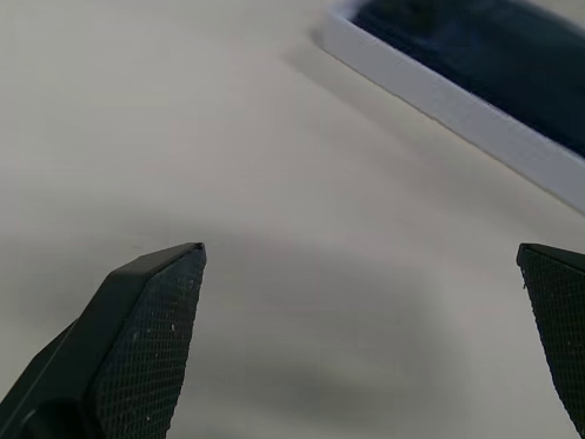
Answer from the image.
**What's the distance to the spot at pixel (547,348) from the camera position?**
It's 8.8 cm away.

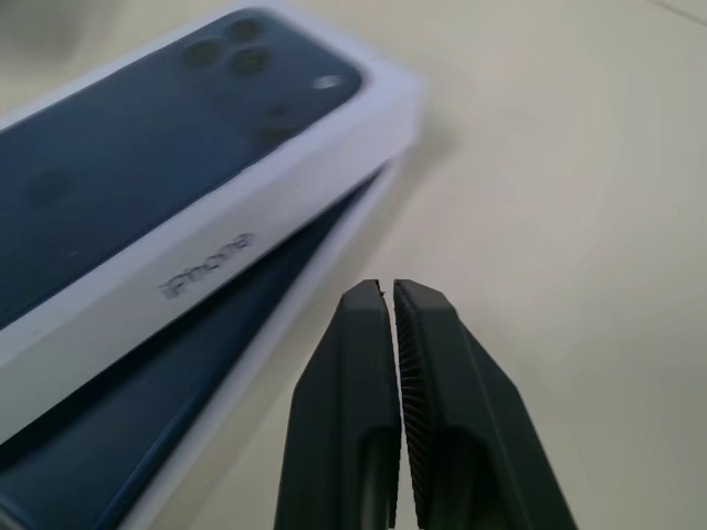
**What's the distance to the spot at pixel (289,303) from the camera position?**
It's 14.4 cm away.

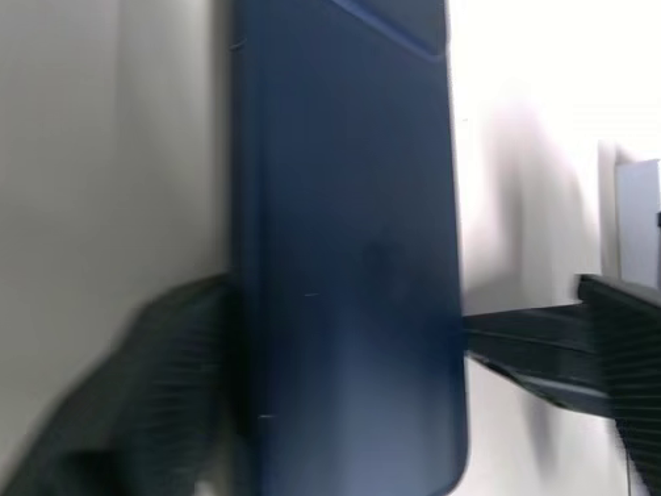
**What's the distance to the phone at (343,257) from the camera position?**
It's 10.3 cm away.

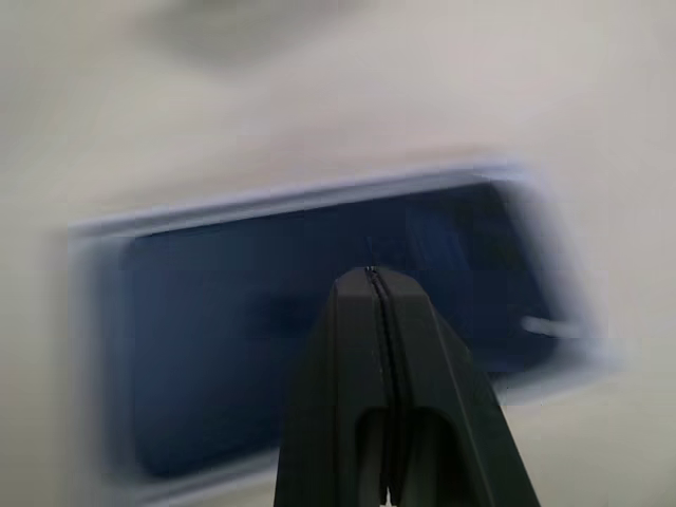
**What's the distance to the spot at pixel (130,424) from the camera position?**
It's 11.6 cm away.

